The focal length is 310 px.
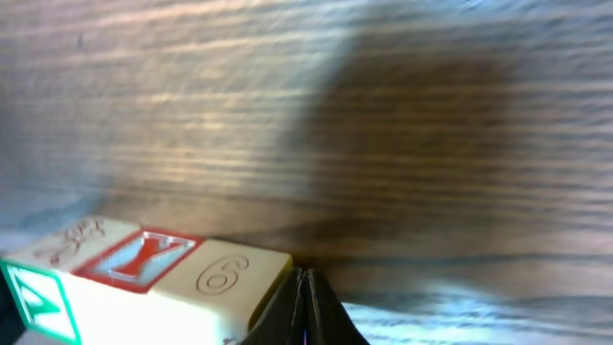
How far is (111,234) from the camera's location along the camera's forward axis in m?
0.115

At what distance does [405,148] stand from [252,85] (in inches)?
1.75

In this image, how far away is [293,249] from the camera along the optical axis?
0.326ft

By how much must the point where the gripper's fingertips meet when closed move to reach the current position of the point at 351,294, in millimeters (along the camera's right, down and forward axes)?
(15, 4, 2)

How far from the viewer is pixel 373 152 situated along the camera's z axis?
81 mm

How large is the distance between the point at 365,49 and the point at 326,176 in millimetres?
34

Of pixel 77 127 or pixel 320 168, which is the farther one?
pixel 77 127

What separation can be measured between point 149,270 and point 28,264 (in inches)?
1.67

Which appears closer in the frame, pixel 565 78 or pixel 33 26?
pixel 565 78

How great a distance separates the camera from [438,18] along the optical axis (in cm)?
6.7

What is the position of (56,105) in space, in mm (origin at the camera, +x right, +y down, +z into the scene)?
(-92, -24, 115)

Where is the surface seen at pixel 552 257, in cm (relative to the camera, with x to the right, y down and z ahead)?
(6.0, 2.1, 7.4)

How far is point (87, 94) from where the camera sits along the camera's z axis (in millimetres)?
108

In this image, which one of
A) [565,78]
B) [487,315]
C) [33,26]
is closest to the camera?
[565,78]

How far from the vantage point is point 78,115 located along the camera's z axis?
11.3 centimetres

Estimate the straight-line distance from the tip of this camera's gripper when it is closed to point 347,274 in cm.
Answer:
1.4

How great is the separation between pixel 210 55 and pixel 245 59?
11 millimetres

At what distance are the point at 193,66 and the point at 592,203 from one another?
105 mm

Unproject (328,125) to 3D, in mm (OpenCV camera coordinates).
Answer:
(6, -12, 82)

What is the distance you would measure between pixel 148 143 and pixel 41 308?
0.066 m

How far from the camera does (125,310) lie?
90 mm

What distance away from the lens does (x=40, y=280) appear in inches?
3.90

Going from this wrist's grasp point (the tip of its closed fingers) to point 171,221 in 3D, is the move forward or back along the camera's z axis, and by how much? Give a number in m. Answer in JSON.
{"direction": "forward", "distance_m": 0.019}

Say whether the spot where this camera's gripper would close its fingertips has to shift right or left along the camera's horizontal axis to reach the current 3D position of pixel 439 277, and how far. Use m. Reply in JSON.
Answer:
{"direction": "right", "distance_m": 0.038}

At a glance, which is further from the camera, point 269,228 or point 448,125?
point 269,228

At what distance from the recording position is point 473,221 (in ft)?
0.255

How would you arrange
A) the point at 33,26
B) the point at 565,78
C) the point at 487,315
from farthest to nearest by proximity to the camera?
the point at 33,26, the point at 487,315, the point at 565,78
